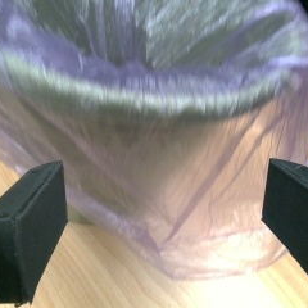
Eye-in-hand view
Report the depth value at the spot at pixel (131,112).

10.4 centimeters from the camera.

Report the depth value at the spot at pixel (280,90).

13.7 centimeters from the camera.

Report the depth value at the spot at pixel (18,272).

6.3 centimeters from the camera.

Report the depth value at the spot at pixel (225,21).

18.9 centimeters from the camera.

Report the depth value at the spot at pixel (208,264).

28.3 centimeters from the camera.

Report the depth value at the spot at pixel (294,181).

8.4 centimeters from the camera.

